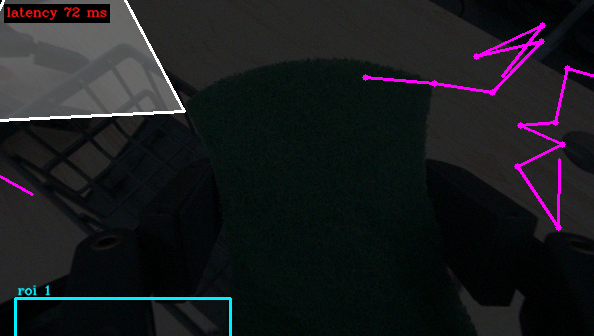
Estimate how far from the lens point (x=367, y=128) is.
Around 7.5 centimeters

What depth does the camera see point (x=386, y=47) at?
Around 34.7 centimeters

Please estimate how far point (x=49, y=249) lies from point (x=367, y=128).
Around 26.4 centimeters

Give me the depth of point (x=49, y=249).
Around 22.7 centimeters

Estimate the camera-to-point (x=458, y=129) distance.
Around 29.7 centimeters

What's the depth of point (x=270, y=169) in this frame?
Around 7.6 centimeters

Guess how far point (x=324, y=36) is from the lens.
Around 34.9 centimeters

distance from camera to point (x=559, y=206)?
Around 26.3 centimeters

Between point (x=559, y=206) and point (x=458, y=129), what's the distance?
Around 10.6 centimeters

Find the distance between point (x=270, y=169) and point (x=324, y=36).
Around 31.4 centimeters

